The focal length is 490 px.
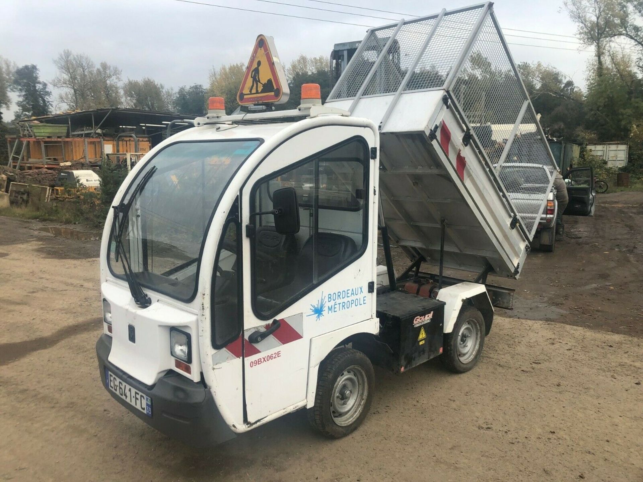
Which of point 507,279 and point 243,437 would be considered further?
point 507,279

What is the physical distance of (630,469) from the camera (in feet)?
11.4

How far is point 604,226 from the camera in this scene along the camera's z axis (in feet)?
46.6

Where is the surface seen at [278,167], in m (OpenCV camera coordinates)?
(-0.27, -0.47, 3.17)

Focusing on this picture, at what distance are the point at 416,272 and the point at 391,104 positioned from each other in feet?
8.57

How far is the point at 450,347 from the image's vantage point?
15.8ft

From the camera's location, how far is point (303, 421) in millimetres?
4086

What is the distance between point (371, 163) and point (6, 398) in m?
3.92

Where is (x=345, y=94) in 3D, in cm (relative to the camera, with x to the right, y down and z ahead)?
(24, -148, 500)

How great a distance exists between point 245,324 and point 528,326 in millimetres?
4656

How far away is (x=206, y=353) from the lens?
112 inches

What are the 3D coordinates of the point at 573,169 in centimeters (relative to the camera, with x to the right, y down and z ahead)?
(593, -169, 1165)

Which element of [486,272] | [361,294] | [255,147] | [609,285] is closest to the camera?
[255,147]

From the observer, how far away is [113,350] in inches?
137

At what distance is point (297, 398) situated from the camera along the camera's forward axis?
3387 millimetres

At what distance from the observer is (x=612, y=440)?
3.82 meters

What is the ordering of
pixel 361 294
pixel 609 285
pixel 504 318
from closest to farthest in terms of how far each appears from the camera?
1. pixel 361 294
2. pixel 504 318
3. pixel 609 285

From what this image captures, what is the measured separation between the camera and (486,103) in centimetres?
465

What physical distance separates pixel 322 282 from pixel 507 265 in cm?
270

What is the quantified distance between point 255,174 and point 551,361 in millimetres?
4019

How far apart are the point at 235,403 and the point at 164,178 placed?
166 centimetres

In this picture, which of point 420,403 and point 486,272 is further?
point 486,272

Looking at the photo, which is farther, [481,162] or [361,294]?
[481,162]
